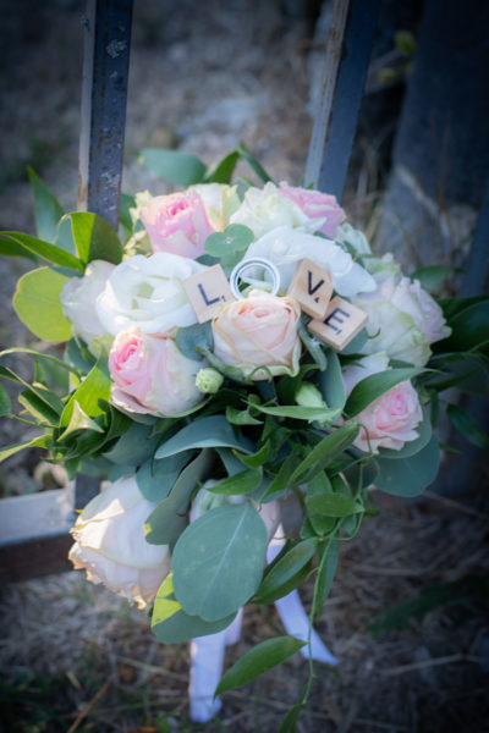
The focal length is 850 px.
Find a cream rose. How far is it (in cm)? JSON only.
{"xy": [120, 544], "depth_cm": 41.2}
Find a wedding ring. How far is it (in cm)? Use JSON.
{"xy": [254, 264], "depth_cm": 40.2}
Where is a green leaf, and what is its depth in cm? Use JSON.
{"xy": [219, 561], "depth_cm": 39.5}
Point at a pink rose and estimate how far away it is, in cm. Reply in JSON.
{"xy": [384, 409], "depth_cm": 40.9}
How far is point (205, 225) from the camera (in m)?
0.427
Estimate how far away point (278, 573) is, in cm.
40.6
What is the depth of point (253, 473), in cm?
40.5
